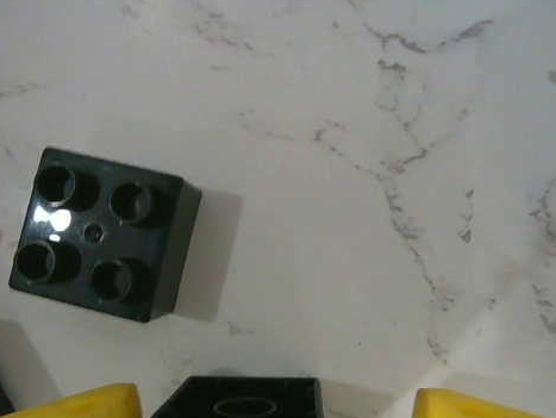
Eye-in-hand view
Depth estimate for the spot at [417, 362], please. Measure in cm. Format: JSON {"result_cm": 10.9}
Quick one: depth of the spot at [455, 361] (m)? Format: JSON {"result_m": 0.108}
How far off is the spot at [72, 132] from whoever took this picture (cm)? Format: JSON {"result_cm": 12.0}
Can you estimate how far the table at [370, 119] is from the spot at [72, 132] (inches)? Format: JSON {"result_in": 3.0}
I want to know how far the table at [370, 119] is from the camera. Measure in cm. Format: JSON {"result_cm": 11.6}
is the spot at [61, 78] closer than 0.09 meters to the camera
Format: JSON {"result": false}
